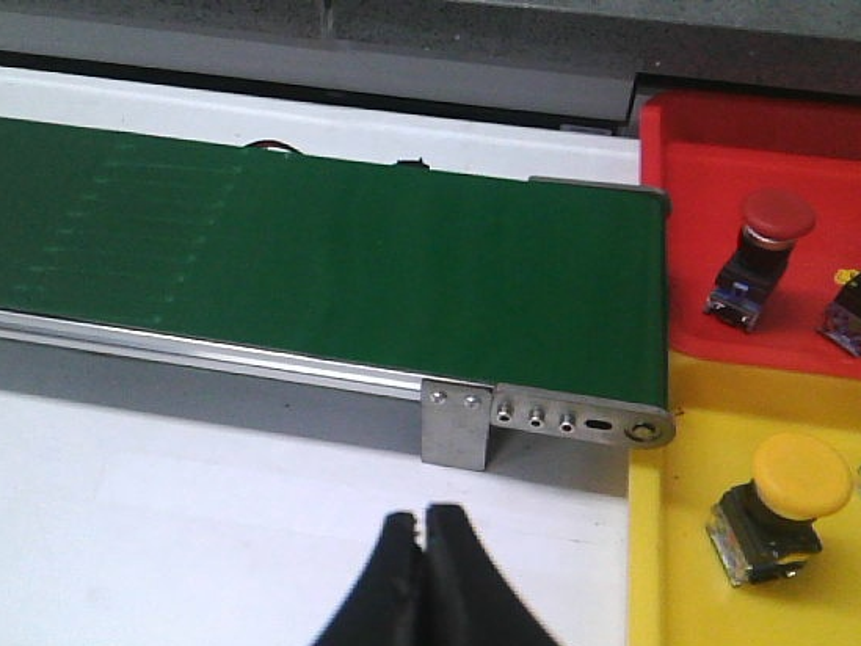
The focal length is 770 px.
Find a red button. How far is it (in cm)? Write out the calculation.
Location: (775, 212)
Endpoints: (744, 214), (814, 214)
Size in the image = 814 - 744 = 70 px
Physical size ≈ 3.5 cm
Distance from the camera = focal length × physical size / size in the image = 770 × 3.5 / 70 = 38.5 cm
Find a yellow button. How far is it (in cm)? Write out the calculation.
Location: (800, 474)
Endpoints: (802, 435), (802, 519)
Size in the image = 519 - 435 = 84 px
Physical size ≈ 3.5 cm
Distance from the camera = focal length × physical size / size in the image = 770 × 3.5 / 84 = 32.1 cm
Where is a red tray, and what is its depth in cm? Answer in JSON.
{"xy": [712, 148], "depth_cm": 56.7}
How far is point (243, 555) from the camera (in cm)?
37.1
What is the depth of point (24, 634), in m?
0.347
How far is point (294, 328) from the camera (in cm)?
36.8
